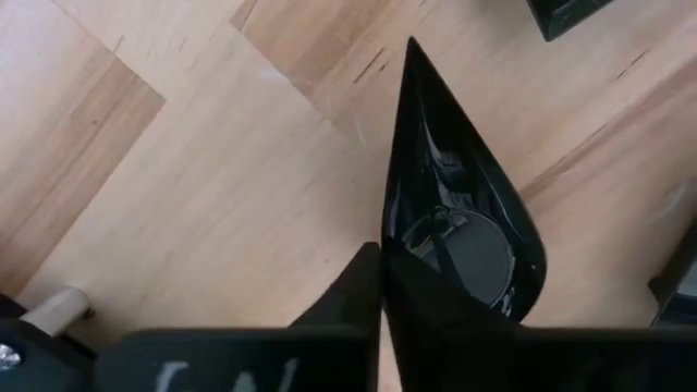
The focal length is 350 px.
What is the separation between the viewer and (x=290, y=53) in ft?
0.32

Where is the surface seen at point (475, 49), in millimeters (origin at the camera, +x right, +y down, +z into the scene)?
(34, -41, 95)

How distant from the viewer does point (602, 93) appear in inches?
3.84

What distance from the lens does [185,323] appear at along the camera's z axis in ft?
0.44

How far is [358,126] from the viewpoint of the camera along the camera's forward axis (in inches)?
4.11

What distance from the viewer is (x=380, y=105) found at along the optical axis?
10.2cm

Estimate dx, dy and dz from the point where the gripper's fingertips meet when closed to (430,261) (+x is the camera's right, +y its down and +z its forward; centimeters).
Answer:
(1.2, -0.2, -1.1)

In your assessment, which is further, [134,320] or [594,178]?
[134,320]

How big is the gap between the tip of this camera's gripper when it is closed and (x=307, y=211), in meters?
0.03

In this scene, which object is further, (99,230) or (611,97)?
(99,230)

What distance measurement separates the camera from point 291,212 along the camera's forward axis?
0.381ft

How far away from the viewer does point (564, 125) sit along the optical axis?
0.10 m

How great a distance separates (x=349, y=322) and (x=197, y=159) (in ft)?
0.25

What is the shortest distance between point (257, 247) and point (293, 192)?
0.082ft

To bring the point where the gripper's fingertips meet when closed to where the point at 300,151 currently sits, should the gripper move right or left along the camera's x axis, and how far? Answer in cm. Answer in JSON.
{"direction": "left", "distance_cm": 2.6}

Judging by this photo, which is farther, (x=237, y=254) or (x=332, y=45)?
(x=237, y=254)

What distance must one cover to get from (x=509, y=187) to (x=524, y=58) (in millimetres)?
36

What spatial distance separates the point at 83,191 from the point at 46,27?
0.160 feet

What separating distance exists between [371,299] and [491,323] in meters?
0.02

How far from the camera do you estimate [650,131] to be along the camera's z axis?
0.10m

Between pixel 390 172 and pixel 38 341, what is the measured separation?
0.12 m

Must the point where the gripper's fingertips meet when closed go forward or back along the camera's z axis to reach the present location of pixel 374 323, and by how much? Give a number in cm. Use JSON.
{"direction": "back", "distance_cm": 4.8}

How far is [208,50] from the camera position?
9.8 centimetres

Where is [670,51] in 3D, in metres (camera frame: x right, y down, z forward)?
(0.085, -0.039, 0.093)

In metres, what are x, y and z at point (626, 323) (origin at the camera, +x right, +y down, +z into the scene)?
(0.099, 0.045, 0.125)
